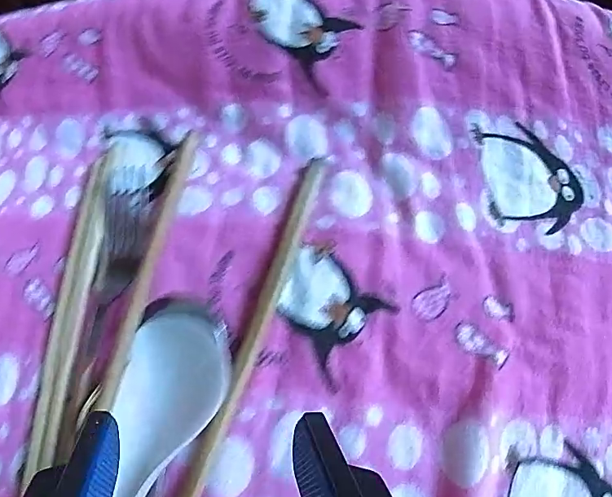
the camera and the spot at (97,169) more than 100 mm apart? yes
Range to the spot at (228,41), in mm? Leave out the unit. 243
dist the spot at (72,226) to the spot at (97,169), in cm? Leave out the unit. 3.4
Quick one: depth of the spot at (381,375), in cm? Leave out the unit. 18.1
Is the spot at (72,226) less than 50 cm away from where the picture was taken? yes
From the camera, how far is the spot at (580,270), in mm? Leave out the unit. 198
